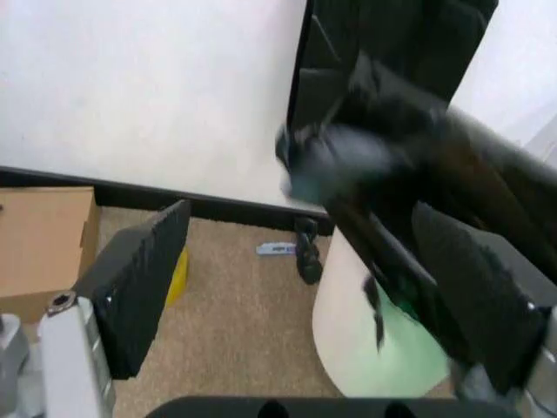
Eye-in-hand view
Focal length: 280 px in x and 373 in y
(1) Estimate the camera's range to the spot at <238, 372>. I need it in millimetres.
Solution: 452 mm, roughly.
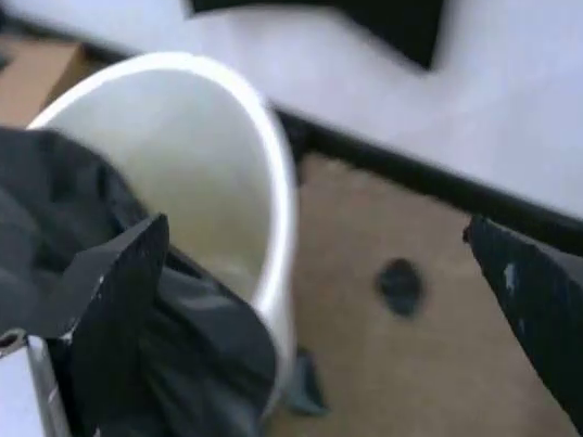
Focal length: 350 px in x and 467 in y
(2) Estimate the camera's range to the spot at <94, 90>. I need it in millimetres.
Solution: 254 mm, roughly.
